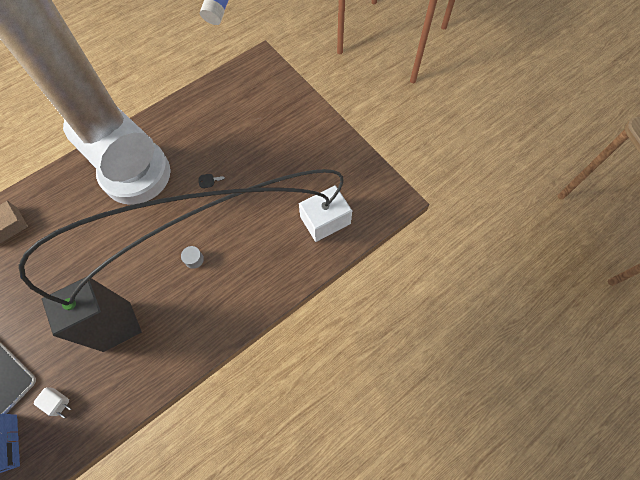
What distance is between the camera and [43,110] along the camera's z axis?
6.475 feet

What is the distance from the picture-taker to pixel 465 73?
2029mm

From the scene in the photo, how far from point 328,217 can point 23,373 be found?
0.525 m

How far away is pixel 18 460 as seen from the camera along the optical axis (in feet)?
2.037

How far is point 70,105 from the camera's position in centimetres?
57.9

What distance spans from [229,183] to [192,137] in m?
0.130

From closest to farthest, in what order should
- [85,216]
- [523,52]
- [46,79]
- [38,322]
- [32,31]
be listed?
[32,31]
[46,79]
[38,322]
[85,216]
[523,52]

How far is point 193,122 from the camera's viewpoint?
85.2 centimetres

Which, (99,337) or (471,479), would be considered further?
(471,479)

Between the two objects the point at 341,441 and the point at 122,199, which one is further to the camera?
the point at 341,441

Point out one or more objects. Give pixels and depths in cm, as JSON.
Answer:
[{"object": "cylinder", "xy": [192, 257], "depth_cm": 71.8}]

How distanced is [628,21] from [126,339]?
2644mm

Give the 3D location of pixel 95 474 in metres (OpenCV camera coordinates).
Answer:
(-0.723, 0.755, 1.401)

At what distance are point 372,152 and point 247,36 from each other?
1623mm

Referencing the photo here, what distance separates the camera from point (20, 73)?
2.060 metres

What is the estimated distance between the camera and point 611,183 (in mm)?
1793

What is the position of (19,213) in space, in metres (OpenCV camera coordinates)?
(-0.533, -0.047, 0.772)

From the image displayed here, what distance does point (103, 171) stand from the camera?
668 mm
